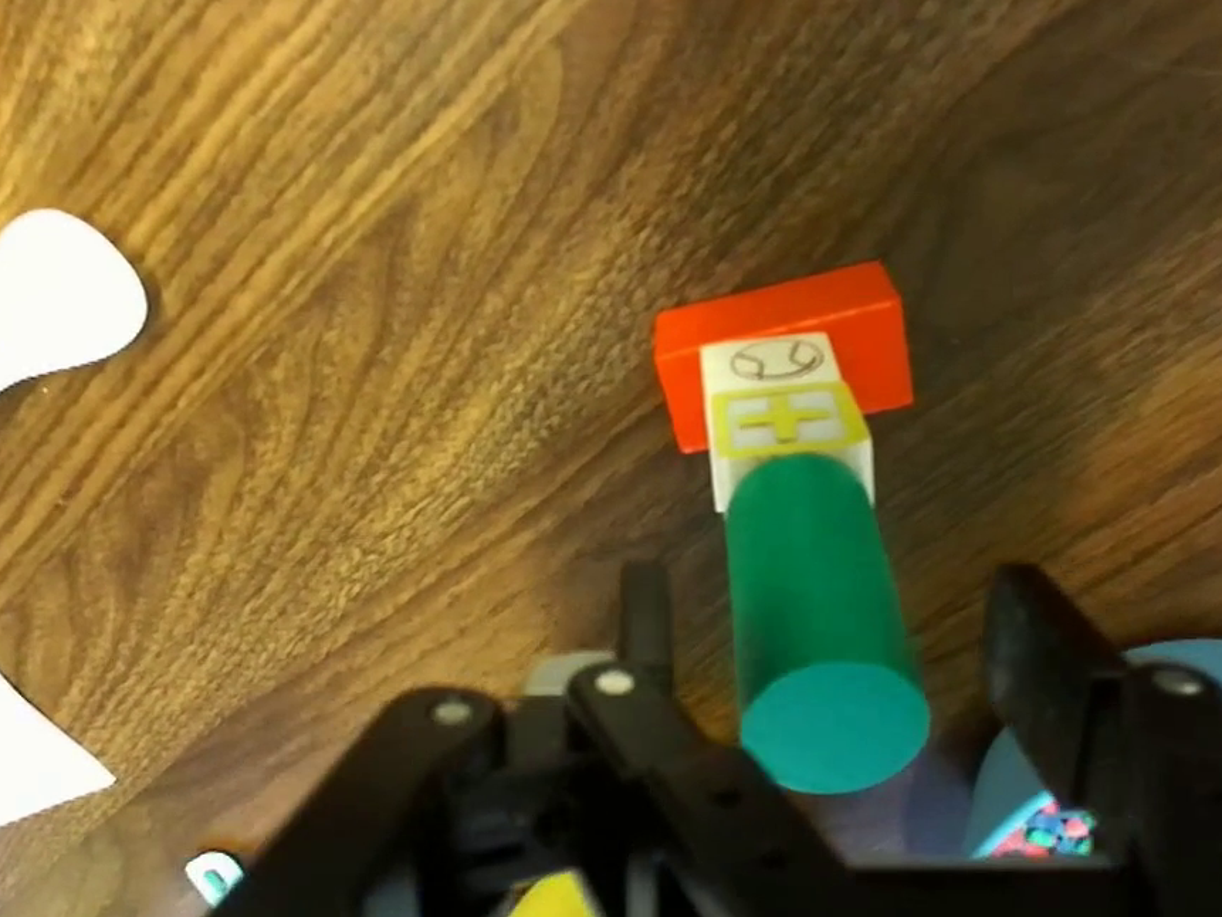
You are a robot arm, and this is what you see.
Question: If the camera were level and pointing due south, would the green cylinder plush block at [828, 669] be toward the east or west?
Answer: west

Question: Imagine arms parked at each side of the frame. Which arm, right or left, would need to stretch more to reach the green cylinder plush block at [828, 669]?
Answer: left

